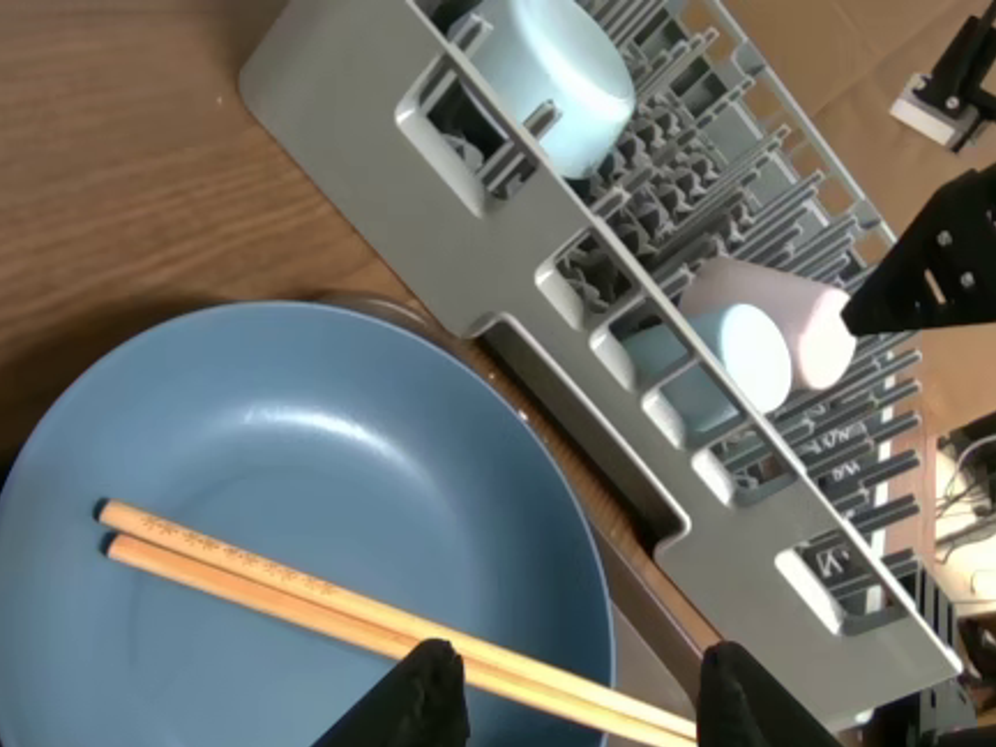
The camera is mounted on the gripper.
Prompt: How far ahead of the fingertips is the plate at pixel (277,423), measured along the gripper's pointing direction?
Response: 17.7 cm or so.

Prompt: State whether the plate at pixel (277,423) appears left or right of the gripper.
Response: Left, that's it.

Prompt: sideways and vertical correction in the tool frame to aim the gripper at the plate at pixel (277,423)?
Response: It's 11.1 cm to the left and 5.2 cm down.

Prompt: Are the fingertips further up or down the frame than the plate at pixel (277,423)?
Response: In the frame, the fingertips appear further down.

